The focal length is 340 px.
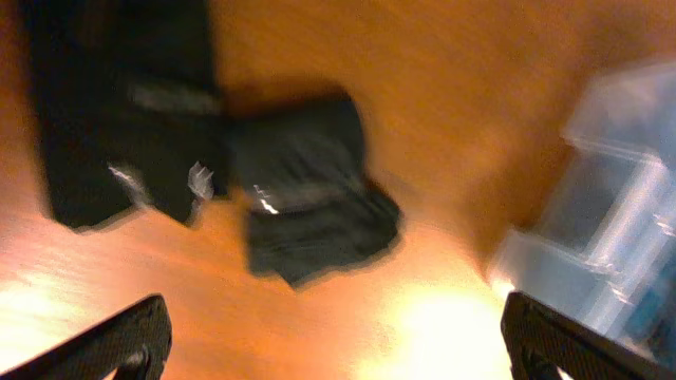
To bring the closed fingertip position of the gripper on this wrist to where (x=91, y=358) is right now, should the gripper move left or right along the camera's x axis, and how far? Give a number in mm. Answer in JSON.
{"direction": "left", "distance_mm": 48}

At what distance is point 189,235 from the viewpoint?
31.9 centimetres

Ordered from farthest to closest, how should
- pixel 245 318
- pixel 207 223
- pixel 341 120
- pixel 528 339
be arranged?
pixel 245 318 > pixel 207 223 > pixel 341 120 > pixel 528 339

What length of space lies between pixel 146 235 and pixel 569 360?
0.332 m

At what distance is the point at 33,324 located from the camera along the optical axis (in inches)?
12.64

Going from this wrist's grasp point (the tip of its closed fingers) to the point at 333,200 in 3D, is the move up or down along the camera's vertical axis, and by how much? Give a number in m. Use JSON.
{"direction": "up", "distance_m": 0.026}

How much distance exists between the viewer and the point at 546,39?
12.46 inches

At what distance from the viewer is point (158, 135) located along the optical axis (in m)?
0.243

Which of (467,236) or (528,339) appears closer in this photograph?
(528,339)

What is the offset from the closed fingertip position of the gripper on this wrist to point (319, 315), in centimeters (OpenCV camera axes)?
(-2.0, 9.6, 26.2)

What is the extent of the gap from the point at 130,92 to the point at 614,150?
1.317ft

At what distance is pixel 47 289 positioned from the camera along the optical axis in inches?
12.37

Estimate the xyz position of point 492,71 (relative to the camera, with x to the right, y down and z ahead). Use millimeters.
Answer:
(142, -111, 318)

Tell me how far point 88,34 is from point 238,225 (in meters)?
0.184

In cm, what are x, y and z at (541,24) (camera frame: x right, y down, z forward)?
(18.5, -15.3, 31.2)

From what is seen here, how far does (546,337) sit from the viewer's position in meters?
0.075

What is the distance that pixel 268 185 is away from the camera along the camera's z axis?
28.0 centimetres

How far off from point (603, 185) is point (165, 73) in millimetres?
371

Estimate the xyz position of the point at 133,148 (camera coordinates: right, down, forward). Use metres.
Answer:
(-0.147, -0.030, 0.243)

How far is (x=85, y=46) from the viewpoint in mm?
238

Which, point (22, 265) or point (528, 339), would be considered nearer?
point (528, 339)

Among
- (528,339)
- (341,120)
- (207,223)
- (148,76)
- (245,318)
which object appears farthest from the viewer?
(245,318)

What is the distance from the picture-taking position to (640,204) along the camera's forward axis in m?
0.264

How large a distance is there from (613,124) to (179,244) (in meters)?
0.430

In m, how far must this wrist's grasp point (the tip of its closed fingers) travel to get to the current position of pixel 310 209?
0.194

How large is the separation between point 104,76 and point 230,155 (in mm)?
101

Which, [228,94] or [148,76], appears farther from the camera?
[228,94]
